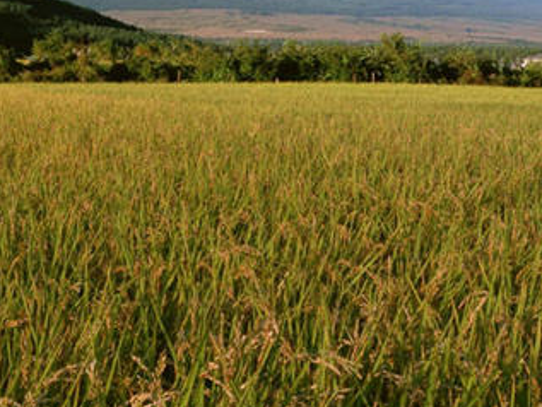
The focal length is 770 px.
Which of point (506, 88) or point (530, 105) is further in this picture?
point (506, 88)

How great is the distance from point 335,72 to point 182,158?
37.4 metres

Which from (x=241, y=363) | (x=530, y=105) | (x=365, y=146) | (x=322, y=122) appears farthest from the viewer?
(x=530, y=105)

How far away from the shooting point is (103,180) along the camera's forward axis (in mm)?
4005

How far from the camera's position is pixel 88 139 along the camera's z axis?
6.28 metres

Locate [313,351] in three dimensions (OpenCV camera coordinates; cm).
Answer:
(8, 31, 163)

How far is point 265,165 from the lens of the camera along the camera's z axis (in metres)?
4.97

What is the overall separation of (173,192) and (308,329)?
2.04 metres

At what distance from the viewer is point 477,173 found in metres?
5.20

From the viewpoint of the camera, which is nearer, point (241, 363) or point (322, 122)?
point (241, 363)

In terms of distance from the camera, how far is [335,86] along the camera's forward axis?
35194 millimetres

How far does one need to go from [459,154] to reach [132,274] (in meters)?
4.22

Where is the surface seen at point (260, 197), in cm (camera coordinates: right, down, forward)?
(-6, -3, 374)

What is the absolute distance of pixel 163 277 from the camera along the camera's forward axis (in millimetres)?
2319

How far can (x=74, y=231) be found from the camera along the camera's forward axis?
282 centimetres

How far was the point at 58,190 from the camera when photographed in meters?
3.67

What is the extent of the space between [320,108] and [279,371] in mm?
13297

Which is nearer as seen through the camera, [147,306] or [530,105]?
[147,306]

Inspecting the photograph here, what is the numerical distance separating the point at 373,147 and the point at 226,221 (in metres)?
3.51

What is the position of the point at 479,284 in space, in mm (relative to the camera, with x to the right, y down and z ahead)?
(627, 245, 2437)

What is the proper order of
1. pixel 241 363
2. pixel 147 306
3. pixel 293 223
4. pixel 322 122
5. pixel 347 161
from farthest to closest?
1. pixel 322 122
2. pixel 347 161
3. pixel 293 223
4. pixel 147 306
5. pixel 241 363

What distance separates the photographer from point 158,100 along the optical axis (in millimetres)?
15096

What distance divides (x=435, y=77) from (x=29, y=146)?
4049 centimetres
